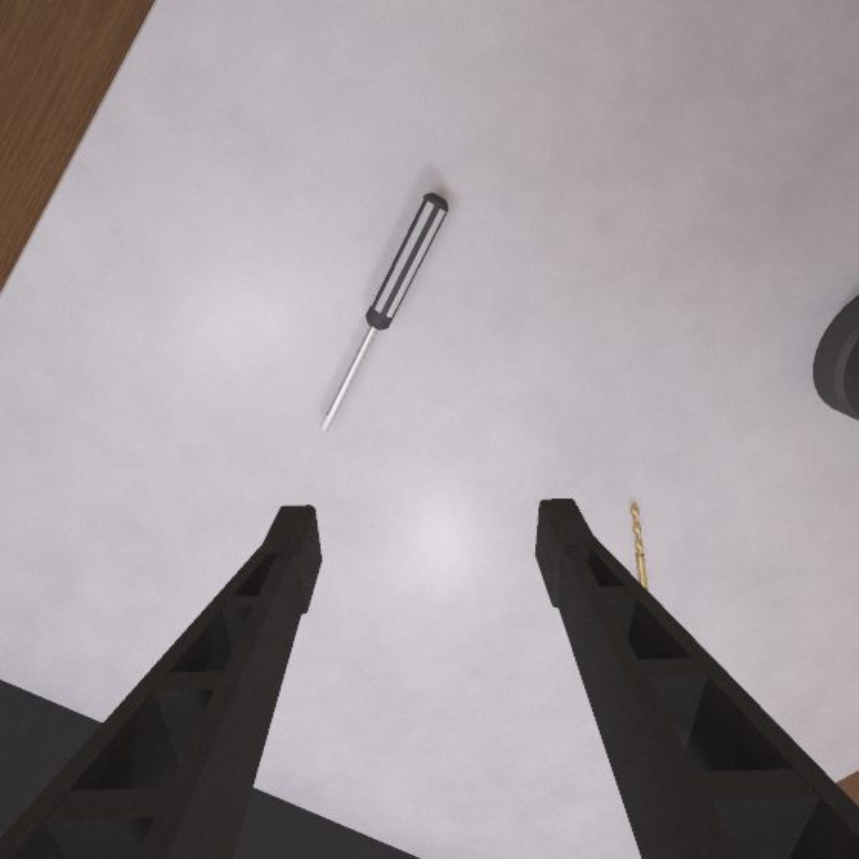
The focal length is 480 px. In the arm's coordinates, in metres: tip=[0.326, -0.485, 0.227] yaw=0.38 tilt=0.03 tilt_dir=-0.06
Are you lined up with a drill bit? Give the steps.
Drill bit: at (638, 546)
Going straight down, the gripper lands at: (414, 337)
Offset right in the image ≈ 0.159 m
Offset up in the image ≈ -0.158 m
Image right, in the arm's axes = (cos(yaw), sin(yaw)) = (cos(0.38), sin(0.38)) = (0.929, 0.371)
Image up, in the arm's axes = (-sin(yaw), cos(yaw)) = (-0.371, 0.929)
Move = offset right * image right + offset up * image up = 0.159 * (0.929, 0.371) + (-0.158) * (-0.371, 0.929) = (0.206, -0.088) m
Goal = tip + move = (0.326, -0.485) + (0.206, -0.088) = (0.532, -0.573) m
Length of the move = sqrt(0.206^2 + (-0.088)^2) = 0.224 m
Lined up (within 0.02 m)? 0.224 >= 0.02, so no
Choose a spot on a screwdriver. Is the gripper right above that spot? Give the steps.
Screwdriver: at (394, 286)
Going straight down, the gripper lands at: (414, 337)
Offset right in the image ≈ -0.009 m
Offset up in the image ≈ 0.032 m
Image right, in the arm's axes = (cos(yaw), sin(yaw)) = (cos(0.38), sin(0.38)) = (0.929, 0.371)
Image up, in the arm's axes = (-sin(yaw), cos(yaw)) = (-0.371, 0.929)
Move = offset right * image right + offset up * image up = -0.009 * (0.929, 0.371) + 0.032 * (-0.371, 0.929) = (-0.020, 0.026) m
Goal = tip + move = (0.326, -0.485) + (-0.020, 0.026) = (0.306, -0.459) m
Length of the move = sqrt((-0.020)^2 + 0.026^2) = 0.033 m
Lined up (within 0.02 m)? 0.033 >= 0.02, so no
